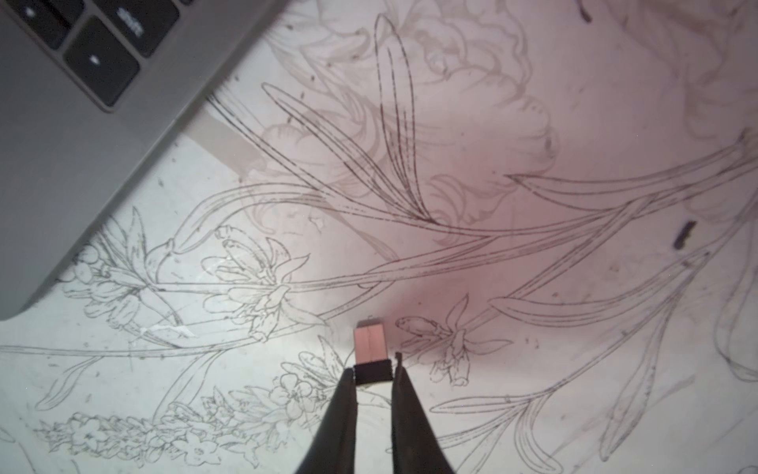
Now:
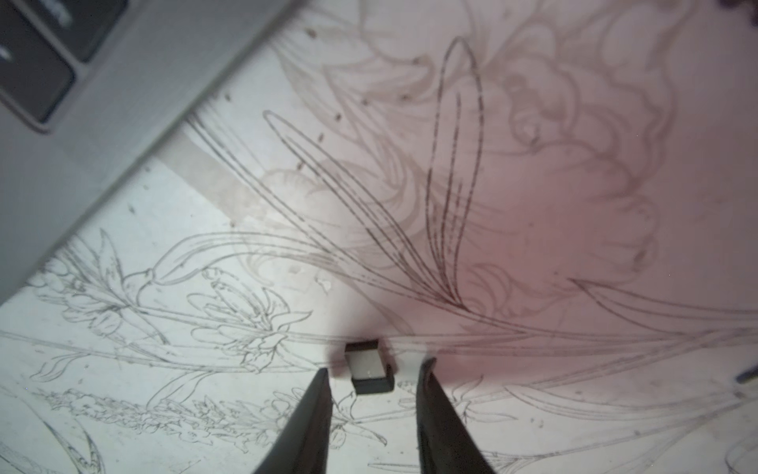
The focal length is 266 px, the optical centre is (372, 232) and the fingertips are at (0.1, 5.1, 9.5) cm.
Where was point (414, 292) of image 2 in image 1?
[390, 214]
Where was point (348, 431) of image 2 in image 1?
[358, 402]
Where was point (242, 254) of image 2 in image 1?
[249, 206]
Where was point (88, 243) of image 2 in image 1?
[121, 224]
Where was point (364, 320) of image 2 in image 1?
[354, 254]
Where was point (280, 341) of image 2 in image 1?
[284, 295]
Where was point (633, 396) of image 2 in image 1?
[602, 288]
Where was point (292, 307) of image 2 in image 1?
[292, 253]
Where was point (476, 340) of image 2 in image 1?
[452, 254]
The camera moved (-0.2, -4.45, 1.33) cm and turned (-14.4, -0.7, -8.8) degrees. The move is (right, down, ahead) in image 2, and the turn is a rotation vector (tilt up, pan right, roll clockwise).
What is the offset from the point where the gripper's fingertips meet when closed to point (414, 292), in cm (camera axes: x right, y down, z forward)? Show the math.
Same point in image 1: (390, 214)
Lens distortion: small
With the camera's turn undone = (390, 214) rotated by (14.4, 0.7, 8.8) degrees = (402, 148)
Shift in y = 148 - 292 = -144 px
Pixels from centre = 148 - 232 = -84 px
Depth = (focal length * move down - pixels from centre * move ahead) / shift = (266 * (-4.45) - (-84) * 1.33) / (-144) = (-1183.7 - (-111.72)) / (-144) = -1071.98 / (-144) = 7.4 cm
Right of the camera ≈ 1.2 cm
Down from the camera ≈ 1.5 cm
Offset = (right, down, depth) - fingertips = (1.2, 1.5, 7.4) - (0.1, 5.1, 9.5) = (1.1, -3.6, -2.1) cm
Would the fingertips close on that exact spot? no
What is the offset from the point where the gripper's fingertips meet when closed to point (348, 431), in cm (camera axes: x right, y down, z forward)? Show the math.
Same point in image 1: (358, 402)
Lens distortion: small
With the camera's turn undone = (358, 402) rotated by (14.4, 0.7, 8.8) degrees = (344, 316)
Shift in y = 316 - 431 = -115 px
Pixels from centre = 316 - 232 = 84 px
Depth = (focal length * move down - pixels from centre * move ahead) / shift = (266 * (-4.45) - 84 * 1.33) / (-115) = (-1183.7 - 111.72) / (-115) = -1295.42 / (-115) = 11.3 cm
Right of the camera ≈ -1.0 cm
Down from the camera ≈ 7.9 cm
Offset = (right, down, depth) - fingertips = (-1.0, 7.9, 11.3) - (0.1, 5.1, 9.5) = (-1.1, 2.8, 1.8) cm
Would the fingertips close on that exact spot? no
